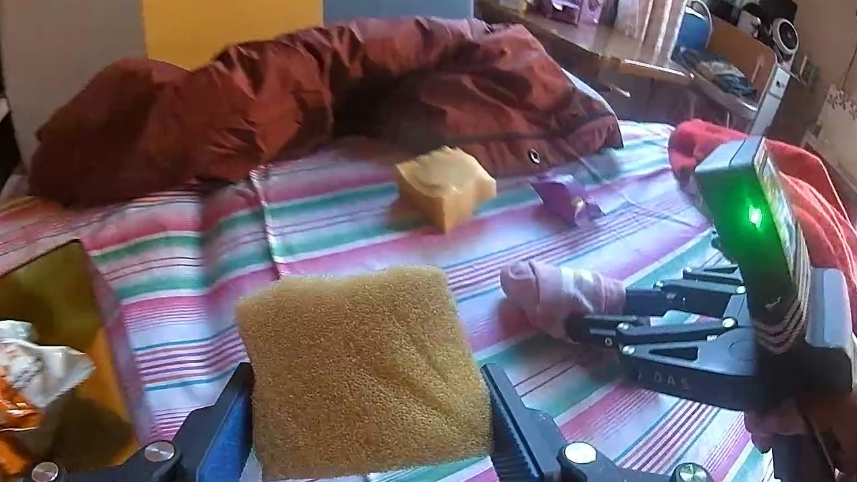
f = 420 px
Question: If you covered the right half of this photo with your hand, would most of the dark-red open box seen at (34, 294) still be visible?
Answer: yes

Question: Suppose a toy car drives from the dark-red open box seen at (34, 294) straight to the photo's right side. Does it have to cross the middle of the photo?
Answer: yes

